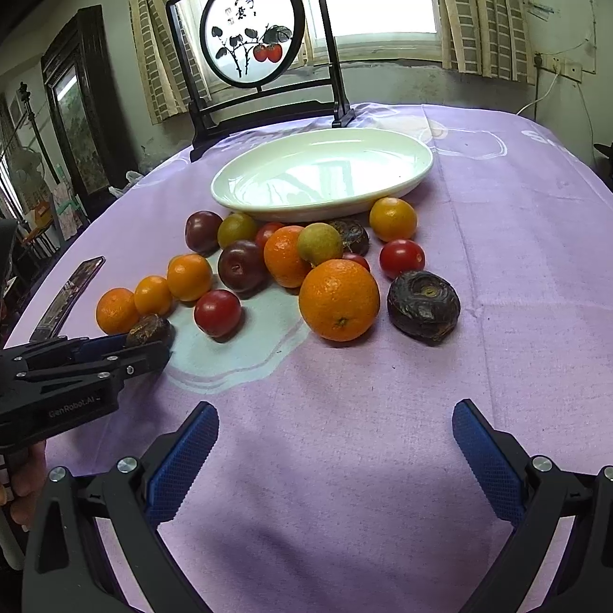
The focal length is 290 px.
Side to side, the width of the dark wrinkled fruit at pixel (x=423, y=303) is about 4.2 centimeters.
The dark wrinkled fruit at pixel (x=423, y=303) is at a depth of 15.6 centimeters.
